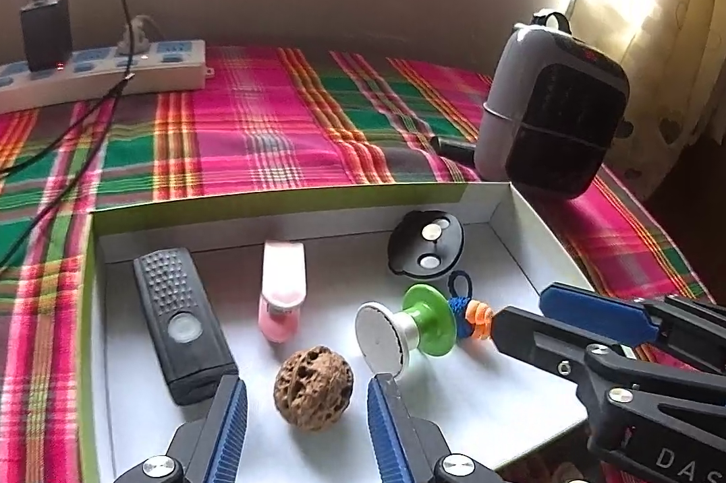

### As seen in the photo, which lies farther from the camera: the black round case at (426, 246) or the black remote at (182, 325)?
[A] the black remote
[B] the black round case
B

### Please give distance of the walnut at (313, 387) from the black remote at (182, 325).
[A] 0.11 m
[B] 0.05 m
B

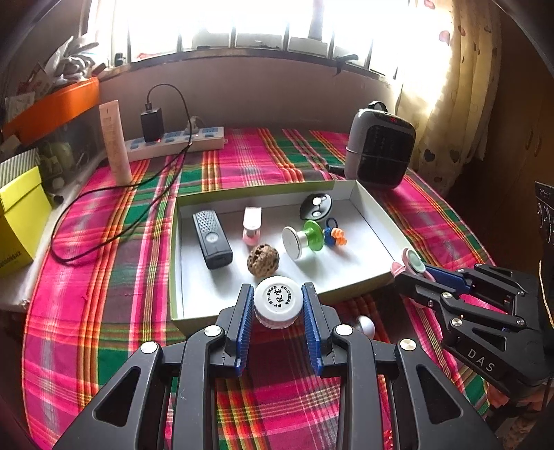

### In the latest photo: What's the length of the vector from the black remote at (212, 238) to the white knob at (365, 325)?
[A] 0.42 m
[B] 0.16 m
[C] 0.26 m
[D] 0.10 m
B

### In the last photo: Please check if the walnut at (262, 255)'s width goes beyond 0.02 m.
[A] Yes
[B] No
A

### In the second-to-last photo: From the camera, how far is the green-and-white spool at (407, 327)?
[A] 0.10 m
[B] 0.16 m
B

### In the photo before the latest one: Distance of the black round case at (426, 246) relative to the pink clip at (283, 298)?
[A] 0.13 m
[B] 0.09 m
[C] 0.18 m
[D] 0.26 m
B

